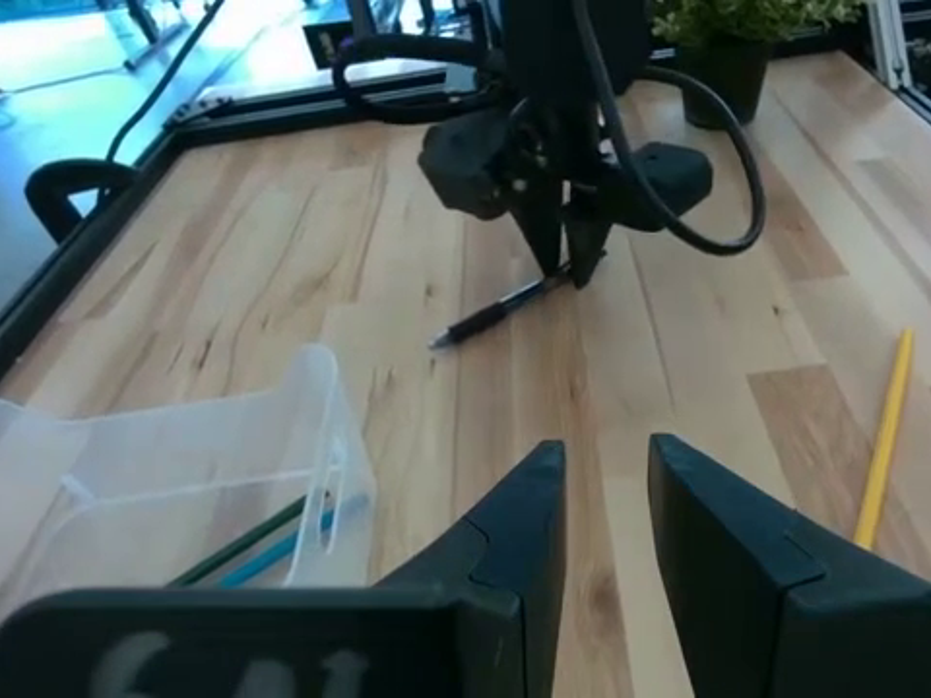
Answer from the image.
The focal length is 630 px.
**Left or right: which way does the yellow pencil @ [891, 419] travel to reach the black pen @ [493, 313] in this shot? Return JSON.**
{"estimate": "left"}

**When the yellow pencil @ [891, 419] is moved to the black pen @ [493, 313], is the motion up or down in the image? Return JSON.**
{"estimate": "up"}

